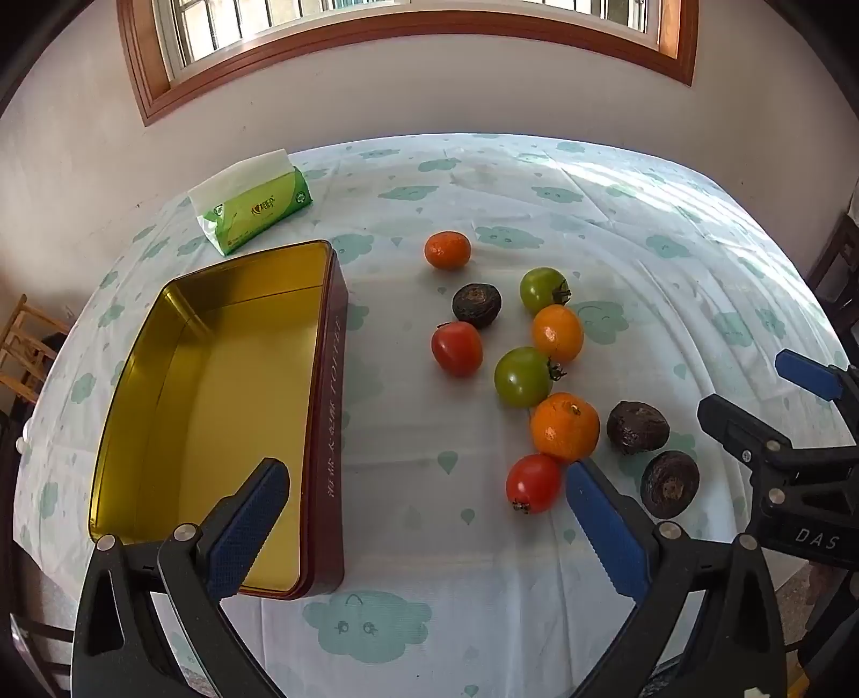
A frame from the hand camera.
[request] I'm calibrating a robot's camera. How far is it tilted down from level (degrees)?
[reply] 53
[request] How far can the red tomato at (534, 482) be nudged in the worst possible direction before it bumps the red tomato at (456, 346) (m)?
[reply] 0.065
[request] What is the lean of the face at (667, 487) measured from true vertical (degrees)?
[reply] 60
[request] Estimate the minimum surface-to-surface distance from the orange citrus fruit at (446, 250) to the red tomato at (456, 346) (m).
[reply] 0.077
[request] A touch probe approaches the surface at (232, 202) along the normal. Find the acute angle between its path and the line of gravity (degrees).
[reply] 56
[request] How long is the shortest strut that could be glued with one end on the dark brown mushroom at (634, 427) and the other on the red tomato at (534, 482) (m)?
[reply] 0.042
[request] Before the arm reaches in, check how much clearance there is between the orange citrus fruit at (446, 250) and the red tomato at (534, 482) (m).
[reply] 0.166
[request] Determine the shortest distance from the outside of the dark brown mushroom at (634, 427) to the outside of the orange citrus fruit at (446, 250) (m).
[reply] 0.161
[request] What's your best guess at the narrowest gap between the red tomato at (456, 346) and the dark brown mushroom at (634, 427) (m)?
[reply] 0.087
